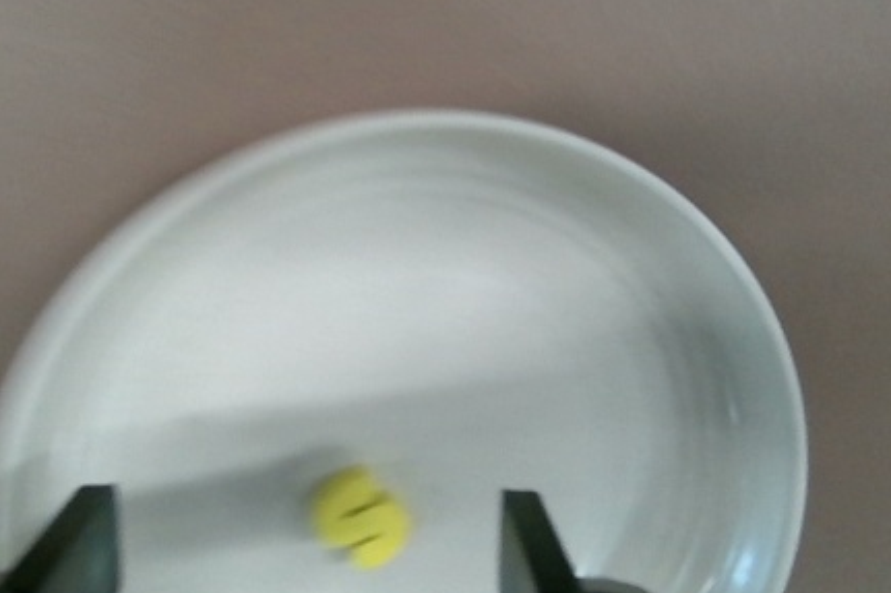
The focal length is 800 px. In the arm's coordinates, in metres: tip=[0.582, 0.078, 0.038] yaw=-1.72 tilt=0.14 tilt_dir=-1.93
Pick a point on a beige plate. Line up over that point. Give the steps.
Beige plate: pixel (610, 251)
Spot straight below the gripper: (302, 448)
Error right in the picture ≈ 0.075 m
Error up in the picture ≈ 0.050 m
Picture right, in the arm's axes = (cos(yaw), sin(yaw)) = (cos(-1.72), sin(-1.72)) = (-0.149, -0.989)
Picture up, in the arm's axes = (-sin(yaw), cos(yaw)) = (0.989, -0.149)
Move = error right · picture right + error up · picture up = 0.075 · (-0.149, -0.989) + 0.050 · (0.989, -0.149) = (0.038, -0.082) m
Target = tip + move = (0.582, 0.078) + (0.038, -0.082) = (0.620, -0.004) m
Length of the move = √(0.038² + (-0.082)²) = 0.090 m
Lined up already (within 0.02 m)? 0.090 ≥ 0.02, so no
